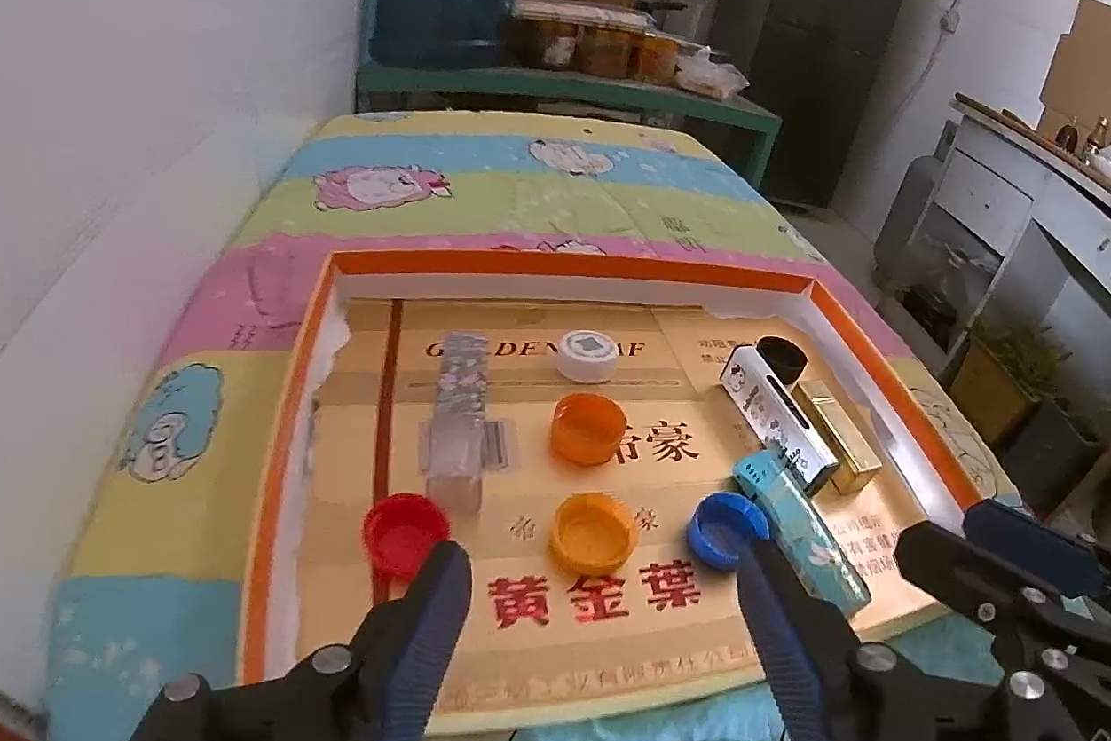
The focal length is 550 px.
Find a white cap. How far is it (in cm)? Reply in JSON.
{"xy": [587, 355], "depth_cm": 25.8}
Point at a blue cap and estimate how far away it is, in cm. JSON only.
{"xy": [725, 524], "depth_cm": 21.1}
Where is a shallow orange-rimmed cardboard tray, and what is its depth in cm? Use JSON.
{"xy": [552, 648], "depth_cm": 16.7}
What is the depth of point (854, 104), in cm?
180.9
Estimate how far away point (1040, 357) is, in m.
1.045
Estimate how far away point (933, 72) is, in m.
1.581
